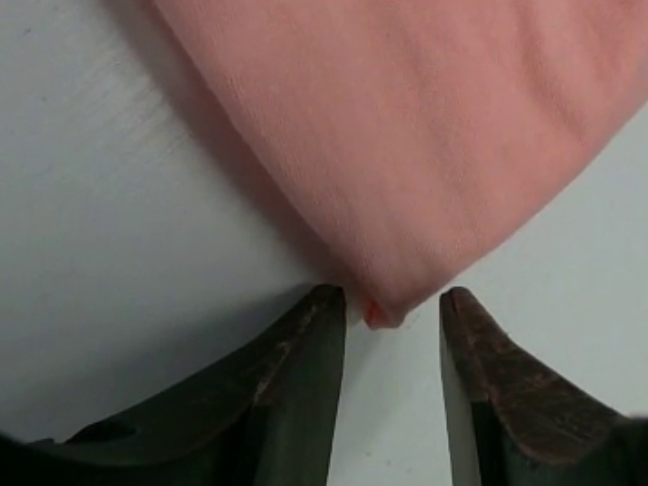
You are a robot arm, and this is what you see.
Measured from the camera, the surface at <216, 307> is 13.7 cm away.
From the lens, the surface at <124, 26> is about 11.2 cm away.
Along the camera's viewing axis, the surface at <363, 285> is 14.4 cm out.
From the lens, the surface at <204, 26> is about 10.9 cm away.
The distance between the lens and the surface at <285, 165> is 12.4 cm.
